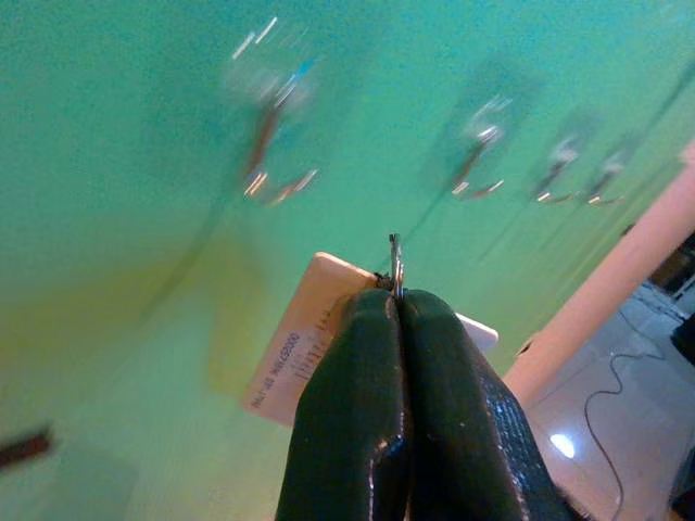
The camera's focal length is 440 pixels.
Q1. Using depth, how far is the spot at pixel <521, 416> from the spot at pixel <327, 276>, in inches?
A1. 2.5

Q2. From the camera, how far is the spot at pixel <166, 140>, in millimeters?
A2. 101

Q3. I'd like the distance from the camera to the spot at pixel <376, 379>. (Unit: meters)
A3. 0.065

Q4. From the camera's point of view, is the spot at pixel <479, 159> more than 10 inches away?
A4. no

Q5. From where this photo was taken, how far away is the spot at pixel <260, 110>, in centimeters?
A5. 11.0

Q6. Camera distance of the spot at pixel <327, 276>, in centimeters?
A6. 11.7

